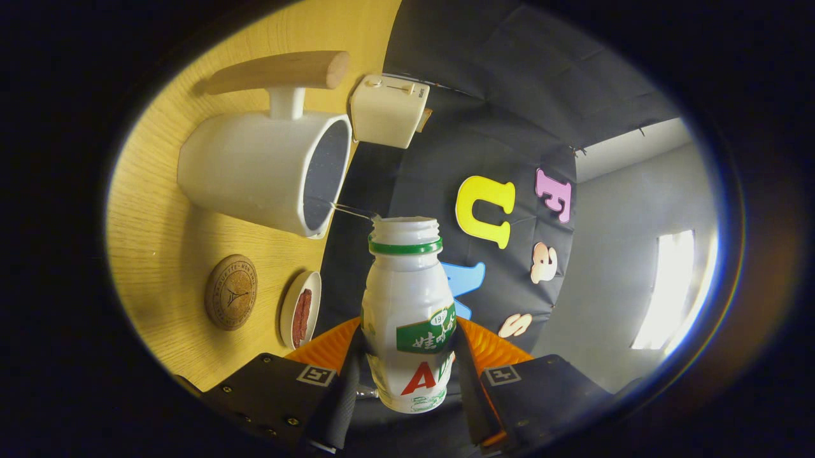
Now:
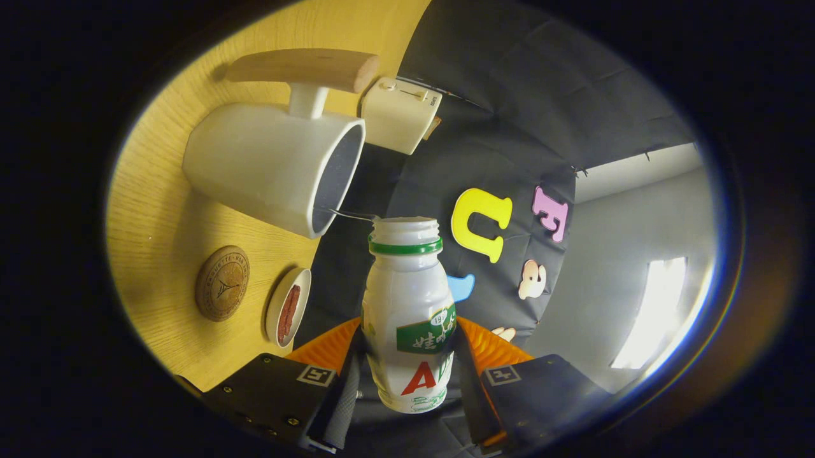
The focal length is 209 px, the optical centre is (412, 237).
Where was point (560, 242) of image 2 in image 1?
[567, 222]
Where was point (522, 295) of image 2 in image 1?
[535, 279]
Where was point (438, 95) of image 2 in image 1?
[425, 87]
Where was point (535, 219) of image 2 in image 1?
[539, 201]
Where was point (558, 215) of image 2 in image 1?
[562, 195]
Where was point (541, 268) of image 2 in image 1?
[551, 250]
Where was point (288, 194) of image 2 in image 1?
[278, 194]
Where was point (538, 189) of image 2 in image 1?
[539, 171]
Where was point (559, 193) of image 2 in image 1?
[561, 173]
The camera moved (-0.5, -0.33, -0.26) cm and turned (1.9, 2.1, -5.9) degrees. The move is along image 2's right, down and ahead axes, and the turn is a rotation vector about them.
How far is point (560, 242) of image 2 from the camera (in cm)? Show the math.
In image 1: (567, 222)
Lens distortion: too large to triangulate
Depth ~ 113.6 cm
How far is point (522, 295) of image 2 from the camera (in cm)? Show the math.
In image 1: (535, 279)
Lens distortion: too large to triangulate
Depth ~ 100.1 cm
